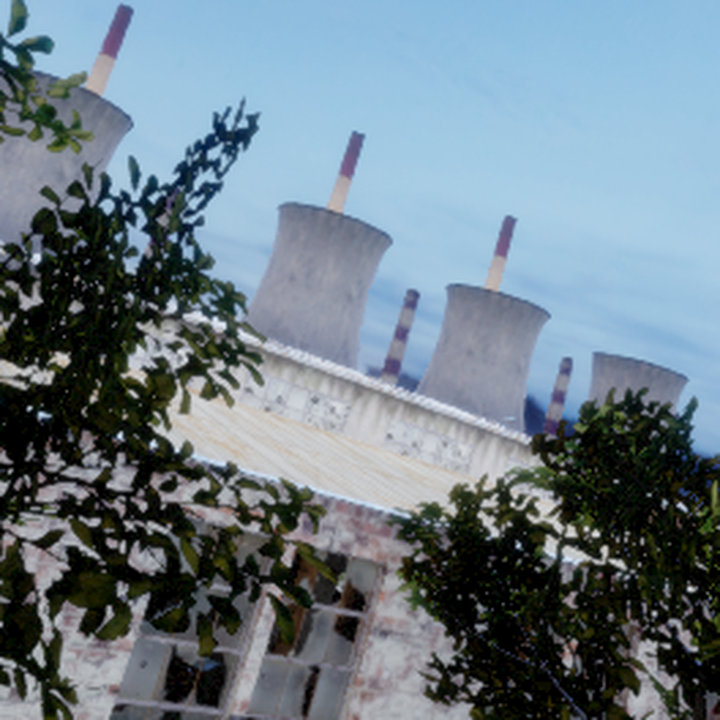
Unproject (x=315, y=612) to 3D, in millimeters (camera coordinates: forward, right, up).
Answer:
(17146, -909, -4418)

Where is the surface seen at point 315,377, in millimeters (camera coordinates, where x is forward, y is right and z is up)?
(39610, -2138, -494)

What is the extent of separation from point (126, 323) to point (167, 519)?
1809 millimetres

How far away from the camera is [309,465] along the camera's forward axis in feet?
48.8

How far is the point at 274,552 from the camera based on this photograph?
3767mm

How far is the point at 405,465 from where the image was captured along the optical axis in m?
20.0

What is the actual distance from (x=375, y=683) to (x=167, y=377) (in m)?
10.2

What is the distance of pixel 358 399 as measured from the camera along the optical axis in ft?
135

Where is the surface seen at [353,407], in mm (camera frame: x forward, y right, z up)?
(41014, -464, -1838)

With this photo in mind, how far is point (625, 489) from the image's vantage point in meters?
10.3

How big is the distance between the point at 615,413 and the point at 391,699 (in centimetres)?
595

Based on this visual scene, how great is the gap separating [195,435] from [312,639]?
18.8 ft

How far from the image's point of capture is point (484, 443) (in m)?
46.0

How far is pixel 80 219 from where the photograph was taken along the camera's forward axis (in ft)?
16.0

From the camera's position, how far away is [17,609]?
3.66 metres

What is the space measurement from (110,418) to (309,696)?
60.9 feet

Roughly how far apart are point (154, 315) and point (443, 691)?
638 centimetres

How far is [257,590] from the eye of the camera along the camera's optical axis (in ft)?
11.6
